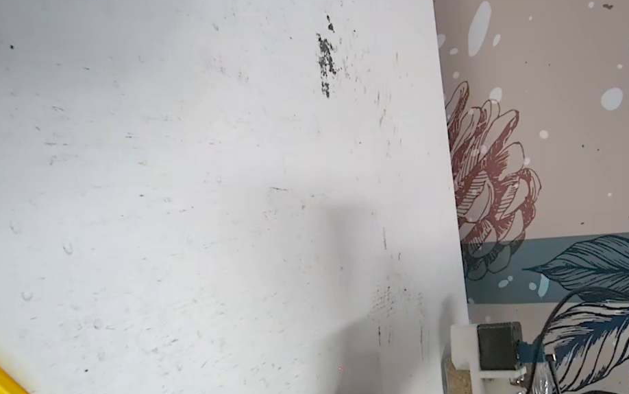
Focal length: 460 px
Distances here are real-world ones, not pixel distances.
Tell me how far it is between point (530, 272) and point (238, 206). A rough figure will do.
The distance is about 485 millimeters.

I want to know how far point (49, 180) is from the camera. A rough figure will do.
The camera is 208 millimeters from point (49, 180).

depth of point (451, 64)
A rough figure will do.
Maybe 687 millimeters.

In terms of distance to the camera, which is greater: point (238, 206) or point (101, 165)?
Point (238, 206) is farther.

